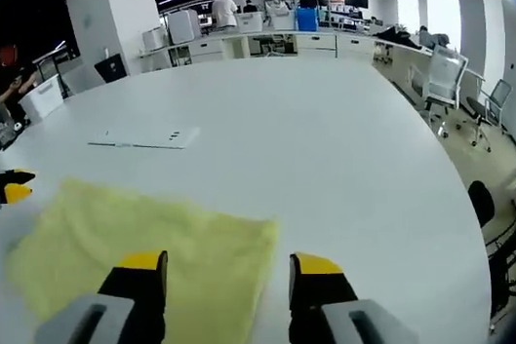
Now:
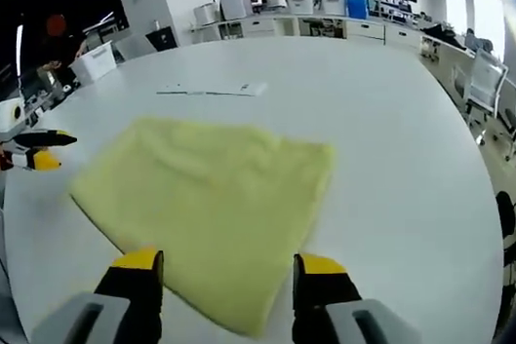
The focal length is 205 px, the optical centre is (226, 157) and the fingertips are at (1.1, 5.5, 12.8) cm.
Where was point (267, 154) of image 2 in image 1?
[189, 241]
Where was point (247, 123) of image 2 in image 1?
[171, 191]
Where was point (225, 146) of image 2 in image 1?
[144, 230]
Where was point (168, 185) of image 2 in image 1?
[87, 278]
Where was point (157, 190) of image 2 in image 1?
[79, 284]
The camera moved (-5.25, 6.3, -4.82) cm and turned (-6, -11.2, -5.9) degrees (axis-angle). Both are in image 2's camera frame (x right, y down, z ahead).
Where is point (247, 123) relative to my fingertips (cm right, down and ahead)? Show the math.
Match in image 1: (171, 191)
Lens distortion: small
With the camera's turn undone = (171, 191) rotated by (6, 11.2, 5.9) degrees = (211, 165)
Shift in y = 165 - 123 = 42 px
Pixels from centre = 165 - 157 = 8 px
Depth = (focal length · move down - pixels from centre · move ahead) / shift = (205 · 6.3 - 8 · (-4.82)) / 42 = (1291.5 - (-38.56)) / 42 = 1330.06 / 42 = 31.7 cm
Right of the camera ≈ 3.3 cm
Down from the camera ≈ -5.4 cm
Offset = (right, down, depth) - fingertips = (3.3, -5.4, 31.7) - (1.1, 5.5, 12.8) = (2.2, -10.9, 18.9) cm
If I closed now, would that point be between the fingertips? no
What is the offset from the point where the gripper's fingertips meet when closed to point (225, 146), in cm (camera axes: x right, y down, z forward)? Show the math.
Match in image 1: (144, 230)
Lens distortion: too large to triangulate
Depth by eye ≈ 26.8 cm
Right of the camera = (x - centre x) · depth / focal length = (225 - 226) · 26.8 / 205 = -0.1 cm
Down from the camera = (y - centre y) · depth / focal length = (146 - 157) · 26.8 / 205 = -1.4 cm
Offset = (right, down, depth) - fingertips = (-0.1, -1.4, 26.8) - (1.1, 5.5, 12.8) = (-1.2, -6.9, 14.0) cm
If I closed now, would that point be between the fingertips? no
